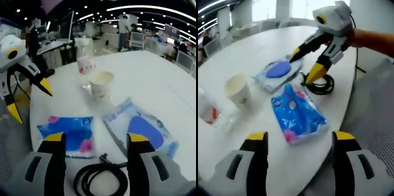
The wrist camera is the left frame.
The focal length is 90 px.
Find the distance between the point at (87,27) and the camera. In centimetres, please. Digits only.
371.4
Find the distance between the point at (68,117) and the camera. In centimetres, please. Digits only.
21.8
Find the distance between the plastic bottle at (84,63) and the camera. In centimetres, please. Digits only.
25.0
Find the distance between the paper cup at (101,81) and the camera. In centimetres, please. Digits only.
21.3
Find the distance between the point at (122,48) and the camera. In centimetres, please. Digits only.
298.9
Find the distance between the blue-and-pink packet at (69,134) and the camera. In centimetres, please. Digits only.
17.0
